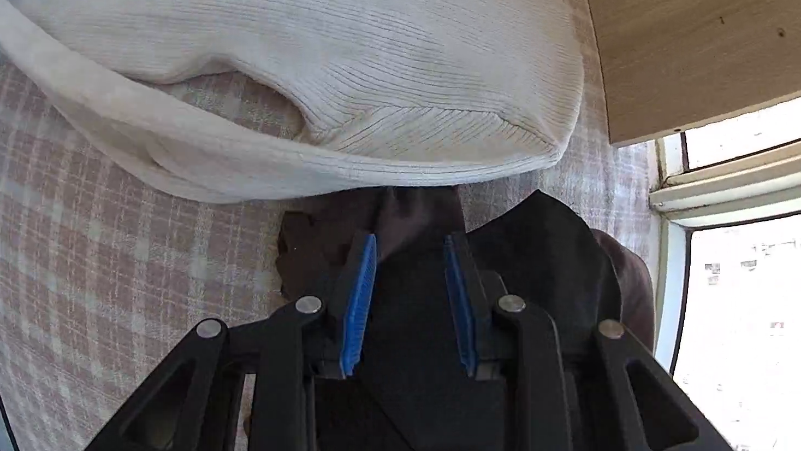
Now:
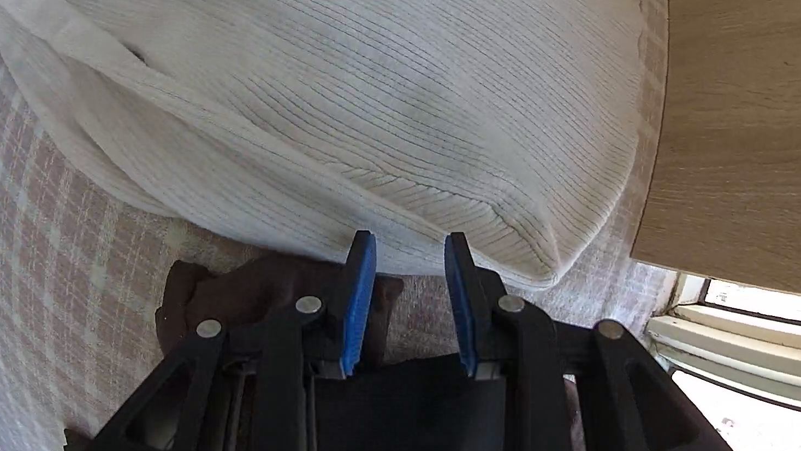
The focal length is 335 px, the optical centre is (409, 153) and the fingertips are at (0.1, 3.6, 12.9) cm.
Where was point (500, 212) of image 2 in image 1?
[505, 117]
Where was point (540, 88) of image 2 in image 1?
[500, 35]
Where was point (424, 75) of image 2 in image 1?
[425, 41]
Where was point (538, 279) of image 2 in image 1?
[547, 155]
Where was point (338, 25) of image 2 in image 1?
[361, 19]
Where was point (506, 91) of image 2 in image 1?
[482, 40]
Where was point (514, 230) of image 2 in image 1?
[518, 127]
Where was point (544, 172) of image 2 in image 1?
[523, 87]
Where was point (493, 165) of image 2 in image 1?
[489, 86]
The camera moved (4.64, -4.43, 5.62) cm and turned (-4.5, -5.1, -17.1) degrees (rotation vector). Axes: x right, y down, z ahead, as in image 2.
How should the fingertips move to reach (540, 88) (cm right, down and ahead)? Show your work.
Same point in image 1: (500, 35)
Lens distortion: too large to triangulate
Depth ≈ 15.8 cm
Right of the camera ≈ 6.6 cm
Down from the camera ≈ -3.3 cm
From the fingertips = (right, down, depth) − fingertips = (6.6, -3.3, 15.8) − (0.1, 3.6, 12.9) = (6.5, -6.9, 2.9) cm
Would the fingertips close on that exact spot? no
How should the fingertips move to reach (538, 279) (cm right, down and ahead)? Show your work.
Same point in image 1: (547, 155)
Lens distortion: too large to triangulate
Depth ≈ 14.0 cm
Right of the camera ≈ 6.0 cm
Down from the camera ≈ 5.9 cm
From the fingertips = (right, down, depth) − fingertips = (6.0, 5.9, 14.0) − (0.1, 3.6, 12.9) = (5.9, 2.3, 1.1) cm
Would the fingertips close on that exact spot? no
